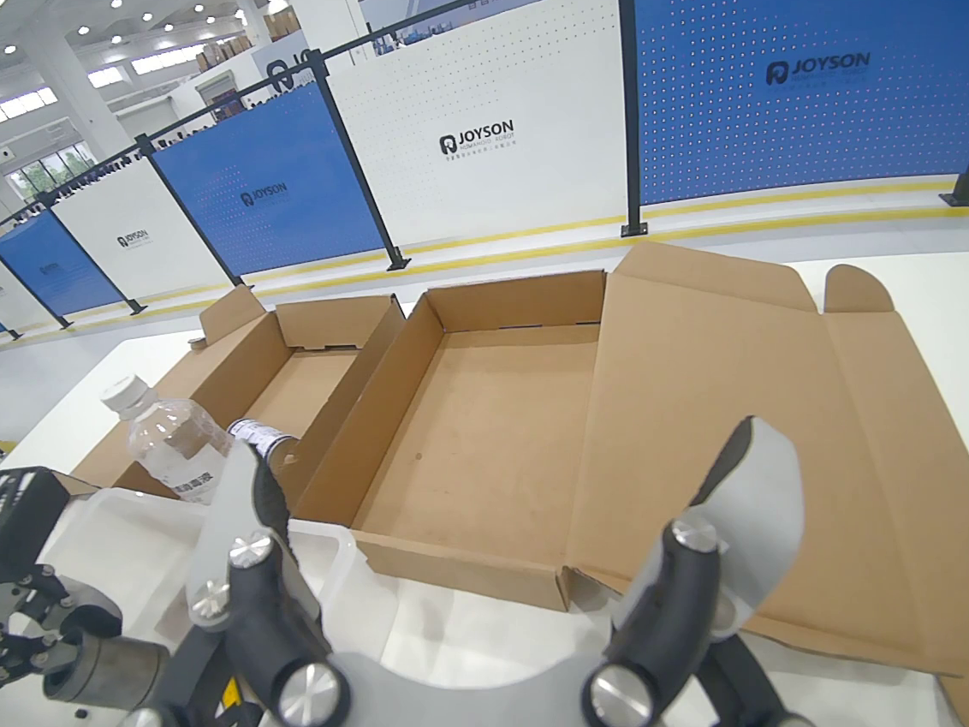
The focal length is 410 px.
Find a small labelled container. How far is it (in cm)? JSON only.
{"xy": [271, 443], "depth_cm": 41.3}
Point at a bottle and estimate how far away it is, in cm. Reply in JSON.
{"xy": [176, 437], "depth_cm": 30.6}
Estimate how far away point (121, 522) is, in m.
0.367
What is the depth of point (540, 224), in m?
2.344
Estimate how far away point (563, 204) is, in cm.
221.8
